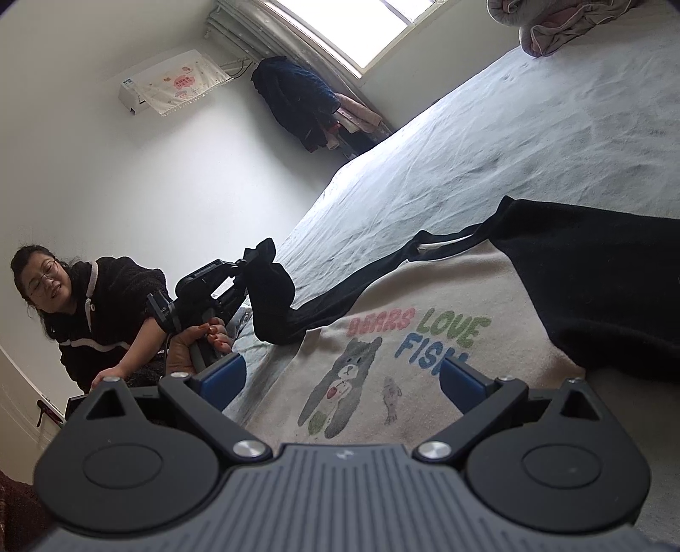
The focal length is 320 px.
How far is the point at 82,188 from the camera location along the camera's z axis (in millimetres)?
1532

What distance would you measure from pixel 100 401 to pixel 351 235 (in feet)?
2.248

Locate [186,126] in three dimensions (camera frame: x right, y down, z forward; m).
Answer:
(-1.230, -1.221, 2.058)

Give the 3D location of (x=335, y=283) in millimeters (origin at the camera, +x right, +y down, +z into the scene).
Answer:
(-14, 3, 573)

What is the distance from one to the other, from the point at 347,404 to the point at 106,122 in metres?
2.624

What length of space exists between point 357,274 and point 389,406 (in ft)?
0.897

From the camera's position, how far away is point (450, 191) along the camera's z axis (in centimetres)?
46.5

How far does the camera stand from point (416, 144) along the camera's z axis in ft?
3.089

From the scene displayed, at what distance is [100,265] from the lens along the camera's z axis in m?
0.721

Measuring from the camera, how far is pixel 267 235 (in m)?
2.300

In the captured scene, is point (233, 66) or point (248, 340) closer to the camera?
point (248, 340)

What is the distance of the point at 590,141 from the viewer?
242 mm

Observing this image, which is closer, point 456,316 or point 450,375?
point 450,375

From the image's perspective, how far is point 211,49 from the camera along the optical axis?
2.272 metres

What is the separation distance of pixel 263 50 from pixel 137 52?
1178mm

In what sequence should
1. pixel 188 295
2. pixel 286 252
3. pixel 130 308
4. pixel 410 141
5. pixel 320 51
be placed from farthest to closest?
pixel 320 51 → pixel 286 252 → pixel 410 141 → pixel 130 308 → pixel 188 295

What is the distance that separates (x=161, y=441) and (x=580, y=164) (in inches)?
14.61

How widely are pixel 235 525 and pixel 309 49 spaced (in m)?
3.013

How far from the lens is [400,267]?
1.215 ft

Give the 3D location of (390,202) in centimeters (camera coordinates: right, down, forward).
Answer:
(10.5, -17.6, 68.2)

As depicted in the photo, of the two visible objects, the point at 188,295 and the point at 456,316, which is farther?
the point at 188,295

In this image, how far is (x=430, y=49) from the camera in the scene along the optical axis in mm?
1872

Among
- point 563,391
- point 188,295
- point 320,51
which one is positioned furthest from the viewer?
point 320,51
